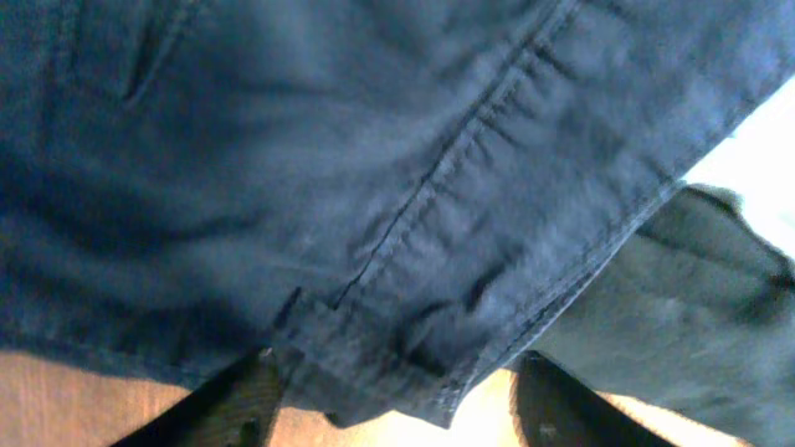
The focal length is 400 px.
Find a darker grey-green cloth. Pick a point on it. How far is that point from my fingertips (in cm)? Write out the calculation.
Where the fingertips would meet: at (393, 370), depth ~ 9.5 cm
Darker grey-green cloth: at (696, 286), depth ~ 10.5 cm
Ahead = object depth - fingertip depth = 10.5 - 9.5 = 1.0 cm
Right of the fingertips ~ 8.0 cm
Down from the fingertips ~ -1.8 cm
Straight-line distance = sqrt(ahead**2 + right**2 + down**2) = sqrt(1.0**2 + 8.0**2 + (-1.8)**2) = 8.3 cm
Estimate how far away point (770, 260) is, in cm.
10.3
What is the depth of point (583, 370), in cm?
11.9
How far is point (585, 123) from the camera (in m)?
0.081
